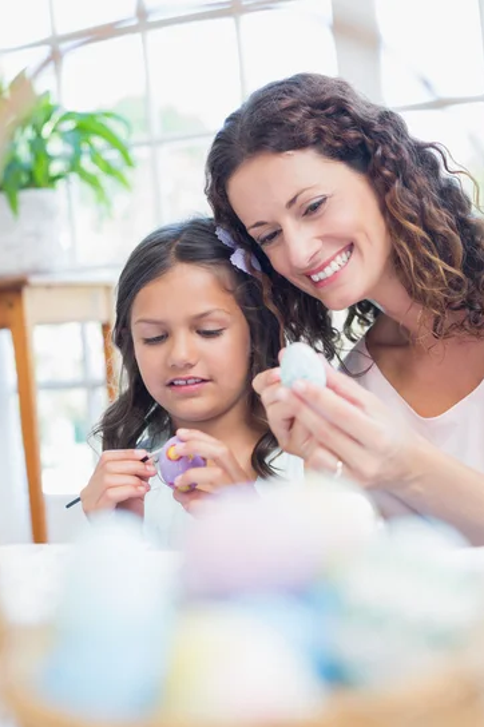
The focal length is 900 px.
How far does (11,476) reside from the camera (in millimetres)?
2932

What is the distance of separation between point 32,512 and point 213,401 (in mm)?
1240

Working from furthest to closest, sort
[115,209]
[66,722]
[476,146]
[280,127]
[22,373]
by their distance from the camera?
[115,209], [22,373], [280,127], [476,146], [66,722]

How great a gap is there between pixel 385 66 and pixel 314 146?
322mm

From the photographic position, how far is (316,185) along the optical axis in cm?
110

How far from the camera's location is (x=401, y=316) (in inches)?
54.3

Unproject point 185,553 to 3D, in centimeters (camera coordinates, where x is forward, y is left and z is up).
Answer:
(46, 3, -10)

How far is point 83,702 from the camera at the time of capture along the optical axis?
350 mm

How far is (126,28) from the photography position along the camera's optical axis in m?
0.60

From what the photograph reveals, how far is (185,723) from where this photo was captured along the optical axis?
0.33 meters

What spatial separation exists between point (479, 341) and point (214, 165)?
20.0 inches

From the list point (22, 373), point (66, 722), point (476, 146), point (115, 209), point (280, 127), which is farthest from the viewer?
point (115, 209)

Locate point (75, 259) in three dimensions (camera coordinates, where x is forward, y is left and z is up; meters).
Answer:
(2.91, 0.54, 0.34)

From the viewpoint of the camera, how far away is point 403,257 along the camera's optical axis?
1.24 m

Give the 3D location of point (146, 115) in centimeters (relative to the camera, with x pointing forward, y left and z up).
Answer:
(275, 29, 76)

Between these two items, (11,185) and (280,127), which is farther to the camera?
(11,185)

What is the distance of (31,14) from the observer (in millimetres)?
2863

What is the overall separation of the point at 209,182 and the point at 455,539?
2.98 feet

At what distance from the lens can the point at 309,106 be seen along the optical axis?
117cm

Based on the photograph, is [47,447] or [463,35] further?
[47,447]

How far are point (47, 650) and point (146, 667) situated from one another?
0.06 metres

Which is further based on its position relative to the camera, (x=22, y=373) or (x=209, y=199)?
(x=22, y=373)

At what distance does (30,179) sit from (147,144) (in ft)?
1.45
